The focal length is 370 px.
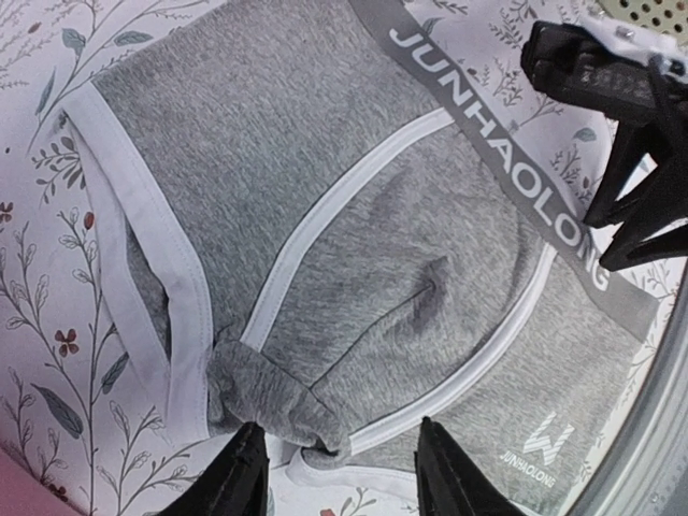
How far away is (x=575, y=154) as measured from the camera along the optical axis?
0.195 meters

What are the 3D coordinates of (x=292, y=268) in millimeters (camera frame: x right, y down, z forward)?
(-21, 6, 157)

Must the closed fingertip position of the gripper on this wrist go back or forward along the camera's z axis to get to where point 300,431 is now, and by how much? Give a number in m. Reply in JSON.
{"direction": "forward", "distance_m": 0.043}

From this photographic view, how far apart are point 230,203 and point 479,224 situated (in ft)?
0.395

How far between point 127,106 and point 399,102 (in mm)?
136

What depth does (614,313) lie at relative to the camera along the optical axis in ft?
0.629

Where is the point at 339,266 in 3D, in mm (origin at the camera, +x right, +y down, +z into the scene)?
(-1, 6, 161)

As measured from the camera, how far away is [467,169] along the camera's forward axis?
0.581 feet

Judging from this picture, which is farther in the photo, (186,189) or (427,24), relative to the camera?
(427,24)

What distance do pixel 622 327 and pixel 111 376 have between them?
0.299m

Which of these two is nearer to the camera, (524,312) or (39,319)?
(39,319)

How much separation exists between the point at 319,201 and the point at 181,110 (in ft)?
0.262

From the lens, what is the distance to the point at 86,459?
129 mm

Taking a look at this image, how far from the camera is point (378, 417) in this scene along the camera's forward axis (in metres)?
0.145

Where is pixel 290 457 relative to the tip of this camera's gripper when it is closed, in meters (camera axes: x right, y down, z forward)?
(-0.023, 0.042, 0.056)

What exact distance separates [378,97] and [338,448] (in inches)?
6.39

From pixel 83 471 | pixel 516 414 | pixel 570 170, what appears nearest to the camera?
pixel 83 471

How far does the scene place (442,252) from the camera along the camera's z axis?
0.170 metres

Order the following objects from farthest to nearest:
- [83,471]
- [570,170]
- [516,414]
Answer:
[570,170] > [516,414] > [83,471]

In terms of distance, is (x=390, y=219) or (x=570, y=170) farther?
(x=570, y=170)

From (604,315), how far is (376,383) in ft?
0.513

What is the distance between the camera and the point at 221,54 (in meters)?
0.158

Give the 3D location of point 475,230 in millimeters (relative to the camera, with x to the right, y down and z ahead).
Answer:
(67, -11, 175)

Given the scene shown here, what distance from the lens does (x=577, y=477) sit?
178mm

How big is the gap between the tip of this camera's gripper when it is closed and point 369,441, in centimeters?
5.4

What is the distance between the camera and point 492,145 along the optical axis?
0.596 feet

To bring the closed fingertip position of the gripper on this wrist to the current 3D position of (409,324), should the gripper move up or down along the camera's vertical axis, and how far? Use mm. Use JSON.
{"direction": "up", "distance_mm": 19}
